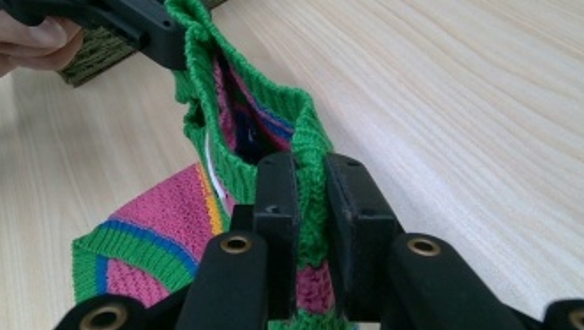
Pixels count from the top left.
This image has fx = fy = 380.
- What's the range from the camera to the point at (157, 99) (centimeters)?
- ~30.3 cm
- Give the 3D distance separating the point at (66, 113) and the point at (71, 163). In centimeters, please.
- ~5.8 cm
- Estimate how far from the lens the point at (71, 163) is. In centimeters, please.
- ~28.5 cm
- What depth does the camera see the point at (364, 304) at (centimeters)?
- ~7.7 cm
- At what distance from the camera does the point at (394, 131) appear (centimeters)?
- ~24.3 cm
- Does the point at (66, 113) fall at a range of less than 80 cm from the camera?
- yes
